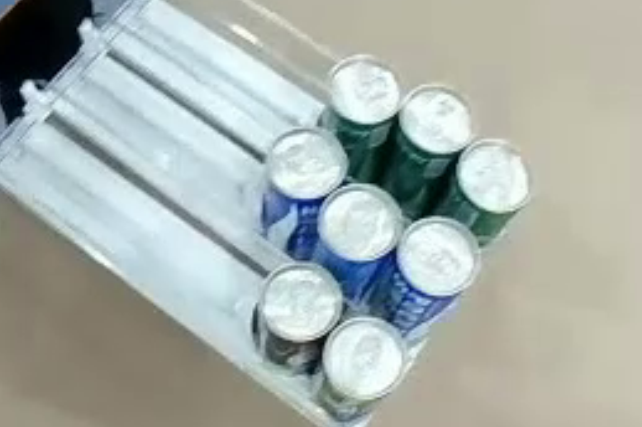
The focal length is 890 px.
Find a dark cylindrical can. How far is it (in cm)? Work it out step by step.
Location: (360, 90)
Edge pixels: (328, 109), (390, 126)
Size in pixels = √((390 - 328)² + (126 - 109)²) = 64 px
Actual size ≈ 4.3 cm
Distance from the camera = focal length · actual size / size in pixels = 890 · 4.3 / 64 = 59.8 cm
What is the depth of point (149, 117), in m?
0.728
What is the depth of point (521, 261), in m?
0.686
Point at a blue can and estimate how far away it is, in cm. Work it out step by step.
Location: (432, 269)
Edge pixels: (396, 251), (456, 299)
Size in pixels = √((456 - 396)² + (299 - 251)²) = 77 px
Actual size ≈ 4.8 cm
Distance from the camera = focal length · actual size / size in pixels = 890 · 4.8 / 77 = 55.5 cm
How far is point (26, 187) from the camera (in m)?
0.714
